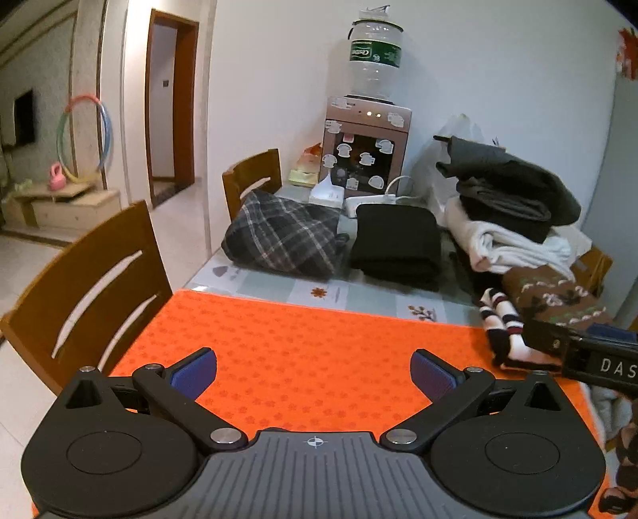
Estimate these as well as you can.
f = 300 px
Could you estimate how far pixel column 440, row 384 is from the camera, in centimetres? 10.2
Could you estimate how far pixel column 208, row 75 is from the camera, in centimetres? 100.0
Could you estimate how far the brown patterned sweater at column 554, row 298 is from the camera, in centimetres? 38.6
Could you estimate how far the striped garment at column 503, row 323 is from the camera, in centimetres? 42.4
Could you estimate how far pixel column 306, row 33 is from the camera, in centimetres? 86.2
